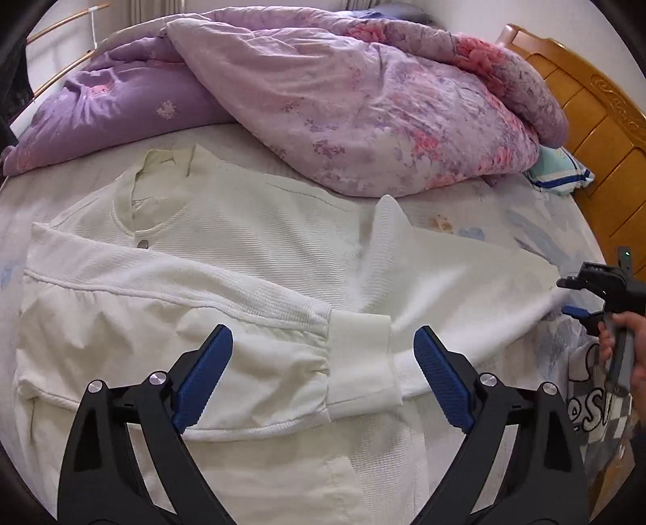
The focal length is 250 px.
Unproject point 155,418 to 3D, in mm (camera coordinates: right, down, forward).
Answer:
(-47, 45, 47)

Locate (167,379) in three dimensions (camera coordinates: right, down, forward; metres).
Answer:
(-0.052, 0.040, 0.064)

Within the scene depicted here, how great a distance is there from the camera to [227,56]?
0.216 metres

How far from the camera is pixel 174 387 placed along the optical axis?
6.2 centimetres

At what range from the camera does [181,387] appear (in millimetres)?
63

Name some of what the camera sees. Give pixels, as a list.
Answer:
- large white knit jacket (250, 242)
- wooden headboard (597, 108)
- small blue-striped pillow (561, 170)

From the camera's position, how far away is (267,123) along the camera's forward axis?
10.29 inches

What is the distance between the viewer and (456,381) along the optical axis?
0.227ft

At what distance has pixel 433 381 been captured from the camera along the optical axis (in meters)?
0.086

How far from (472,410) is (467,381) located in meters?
0.012

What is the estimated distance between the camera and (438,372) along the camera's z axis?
0.271 feet

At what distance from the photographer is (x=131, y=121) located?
0.230m
